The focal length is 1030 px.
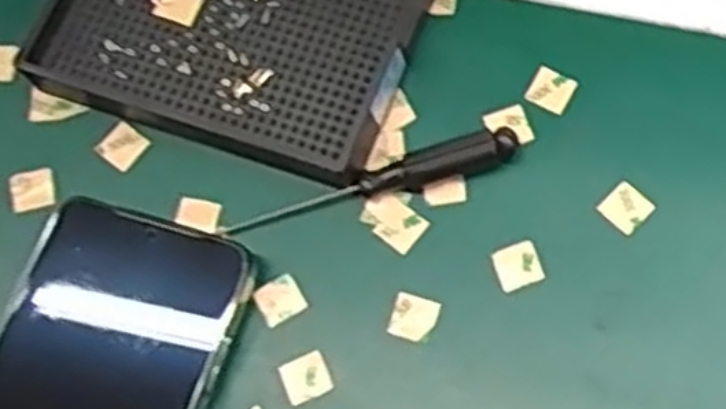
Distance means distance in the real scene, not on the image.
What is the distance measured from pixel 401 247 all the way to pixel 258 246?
0.054 m

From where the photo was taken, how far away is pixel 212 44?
0.410m

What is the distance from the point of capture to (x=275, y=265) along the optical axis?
395mm

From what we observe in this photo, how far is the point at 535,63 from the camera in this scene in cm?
40.0

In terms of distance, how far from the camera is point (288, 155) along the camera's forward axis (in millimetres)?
392

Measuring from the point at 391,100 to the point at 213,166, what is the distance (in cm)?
7.2

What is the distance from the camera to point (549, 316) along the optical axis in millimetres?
369

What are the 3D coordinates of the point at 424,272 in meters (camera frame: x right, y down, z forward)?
(0.023, 0.025, 0.383)

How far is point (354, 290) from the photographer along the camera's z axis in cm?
38.7

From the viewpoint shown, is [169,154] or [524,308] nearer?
[524,308]

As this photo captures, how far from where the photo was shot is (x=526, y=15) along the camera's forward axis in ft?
1.347

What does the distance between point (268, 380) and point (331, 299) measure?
1.41 inches

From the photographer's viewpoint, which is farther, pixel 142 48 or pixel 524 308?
pixel 142 48

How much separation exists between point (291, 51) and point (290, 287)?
3.57 inches

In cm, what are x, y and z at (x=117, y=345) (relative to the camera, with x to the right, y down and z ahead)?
(-8.5, 4.9, 38.3)

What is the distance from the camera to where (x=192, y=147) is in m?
0.407

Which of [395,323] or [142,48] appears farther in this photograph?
[142,48]

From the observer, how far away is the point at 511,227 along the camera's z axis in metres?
0.382

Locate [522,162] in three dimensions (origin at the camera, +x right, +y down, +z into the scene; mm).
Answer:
(61, -16, 390)

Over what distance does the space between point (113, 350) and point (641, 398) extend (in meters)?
0.185

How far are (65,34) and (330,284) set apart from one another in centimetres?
14.5
